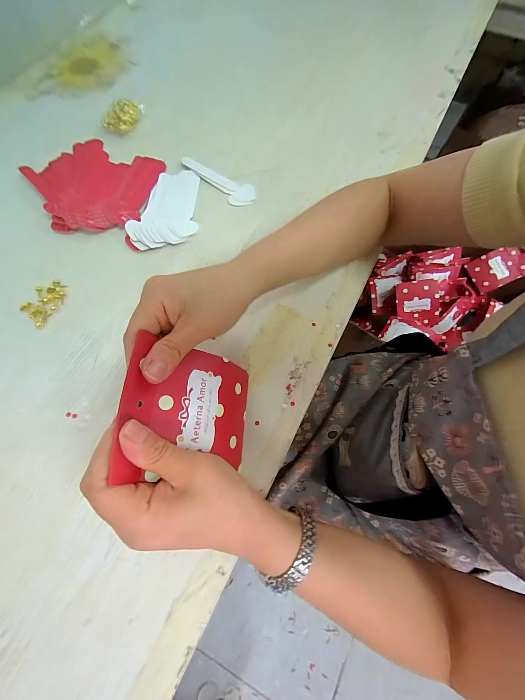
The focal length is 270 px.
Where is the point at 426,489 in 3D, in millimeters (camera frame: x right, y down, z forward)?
(184, 156, 298)

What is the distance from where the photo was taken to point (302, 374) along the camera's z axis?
0.971ft

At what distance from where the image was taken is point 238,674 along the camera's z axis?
75.4 cm

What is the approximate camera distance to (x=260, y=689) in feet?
2.434

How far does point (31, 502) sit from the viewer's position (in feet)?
0.821

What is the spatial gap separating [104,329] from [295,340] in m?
0.222

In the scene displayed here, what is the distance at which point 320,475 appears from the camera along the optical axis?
1.355ft

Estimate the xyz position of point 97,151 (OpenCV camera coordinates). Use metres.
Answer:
(-0.253, -0.305, 0.406)

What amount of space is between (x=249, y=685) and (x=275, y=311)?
1.076 metres

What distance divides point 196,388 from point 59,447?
0.176m

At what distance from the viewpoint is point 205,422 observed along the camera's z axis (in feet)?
0.674

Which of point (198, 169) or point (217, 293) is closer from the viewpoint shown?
point (217, 293)

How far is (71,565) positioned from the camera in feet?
0.767

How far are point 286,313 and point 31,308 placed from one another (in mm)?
303

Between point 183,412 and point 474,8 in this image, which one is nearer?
point 183,412

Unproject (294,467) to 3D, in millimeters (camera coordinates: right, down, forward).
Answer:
(47, 173, 393)

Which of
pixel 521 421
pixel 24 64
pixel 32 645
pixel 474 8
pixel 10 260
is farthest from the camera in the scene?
pixel 474 8

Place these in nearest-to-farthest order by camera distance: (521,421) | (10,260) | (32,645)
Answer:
(521,421) → (32,645) → (10,260)

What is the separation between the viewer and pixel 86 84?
471mm

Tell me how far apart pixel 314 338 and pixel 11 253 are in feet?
1.334

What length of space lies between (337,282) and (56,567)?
40.2 cm

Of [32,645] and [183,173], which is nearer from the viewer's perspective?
[32,645]

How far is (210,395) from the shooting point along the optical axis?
0.213m
